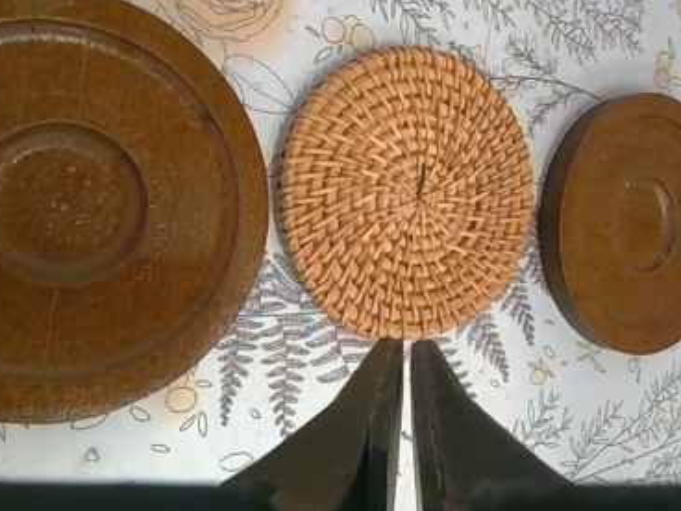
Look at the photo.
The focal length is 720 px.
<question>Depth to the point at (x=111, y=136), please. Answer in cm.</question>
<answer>About 19.2 centimeters</answer>
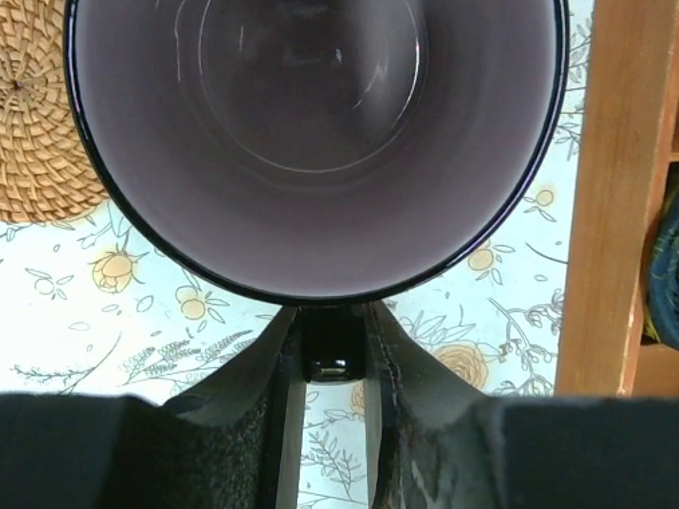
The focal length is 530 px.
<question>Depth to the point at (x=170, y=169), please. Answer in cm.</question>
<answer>About 11.3 centimeters</answer>
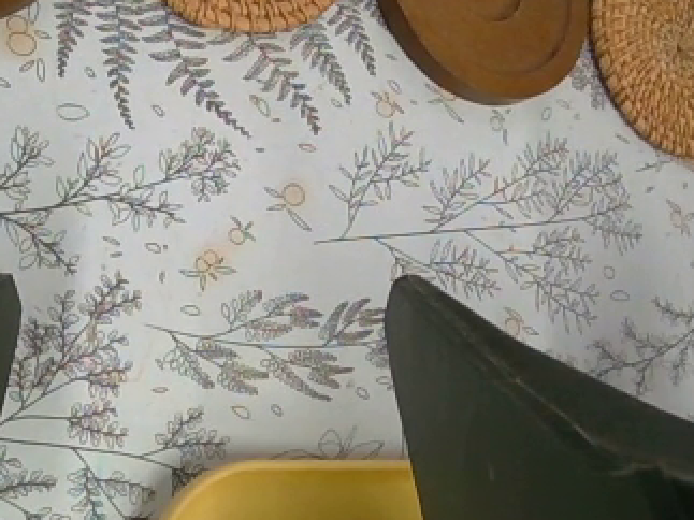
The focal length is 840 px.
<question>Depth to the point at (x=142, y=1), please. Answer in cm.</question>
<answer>About 27.1 centimeters</answer>
